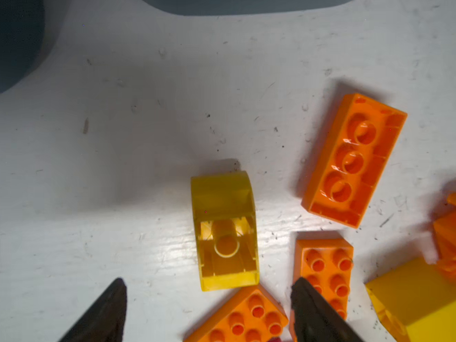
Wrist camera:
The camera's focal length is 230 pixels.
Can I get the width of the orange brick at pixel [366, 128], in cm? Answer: Best guess: 3.4 cm.
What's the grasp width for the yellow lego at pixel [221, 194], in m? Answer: Maybe 0.031 m.
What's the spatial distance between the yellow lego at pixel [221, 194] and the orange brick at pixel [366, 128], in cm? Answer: 8.7 cm or so.
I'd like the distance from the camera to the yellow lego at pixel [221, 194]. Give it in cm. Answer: Somewhere near 11.9 cm.
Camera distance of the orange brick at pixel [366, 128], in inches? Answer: Estimated at 5.0 in.
